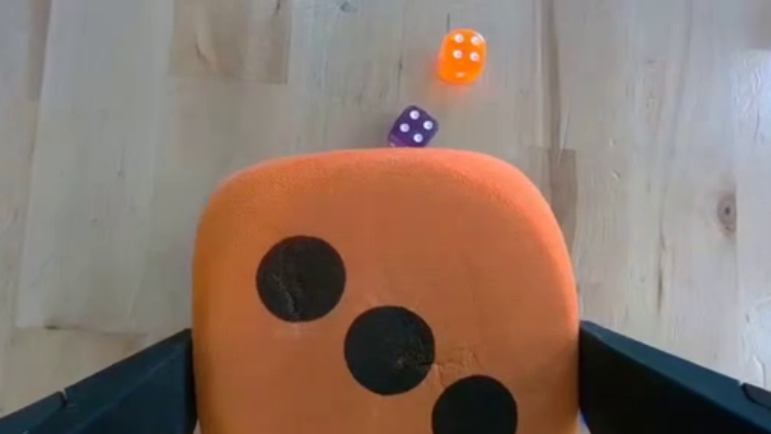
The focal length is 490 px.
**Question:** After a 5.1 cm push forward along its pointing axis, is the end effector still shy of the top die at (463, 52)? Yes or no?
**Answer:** yes

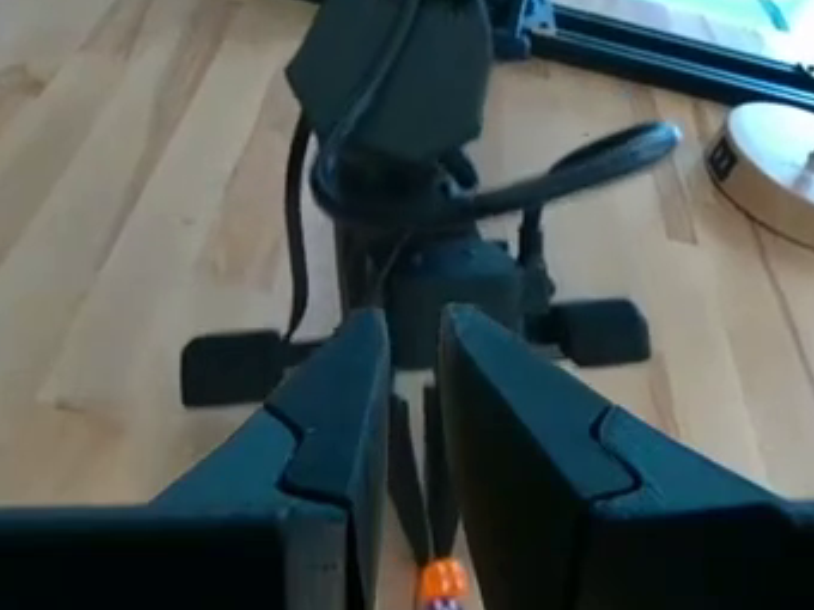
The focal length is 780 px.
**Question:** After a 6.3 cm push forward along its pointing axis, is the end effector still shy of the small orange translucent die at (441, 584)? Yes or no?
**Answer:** yes

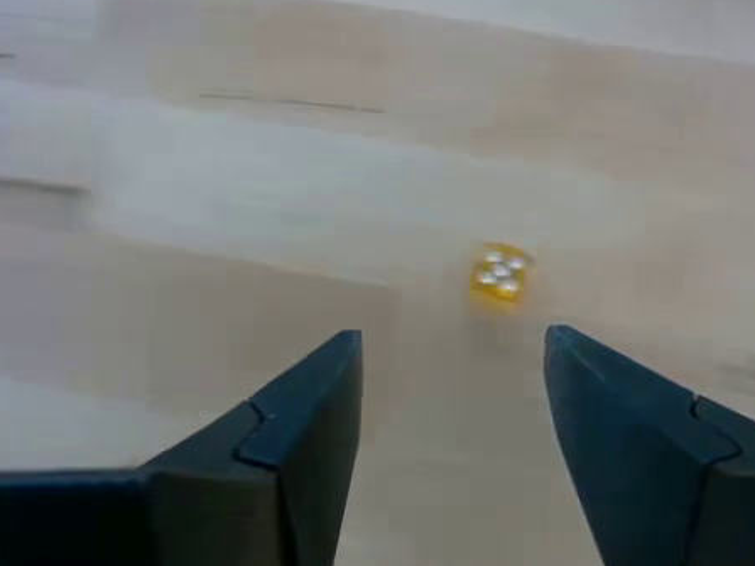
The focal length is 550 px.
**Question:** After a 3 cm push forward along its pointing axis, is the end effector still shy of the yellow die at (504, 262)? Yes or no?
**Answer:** yes

